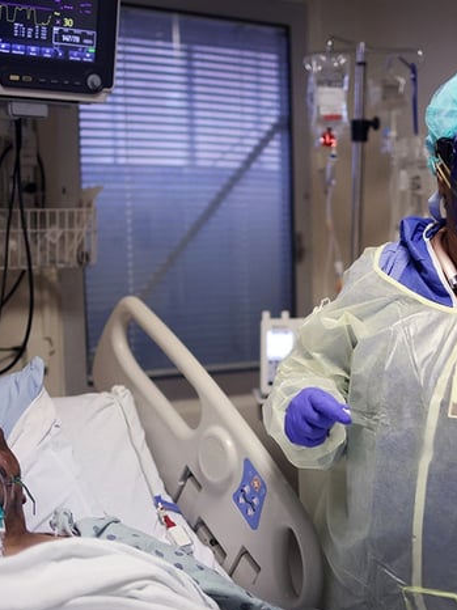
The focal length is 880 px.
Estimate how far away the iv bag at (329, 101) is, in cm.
267.8
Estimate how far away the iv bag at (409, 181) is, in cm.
270.5
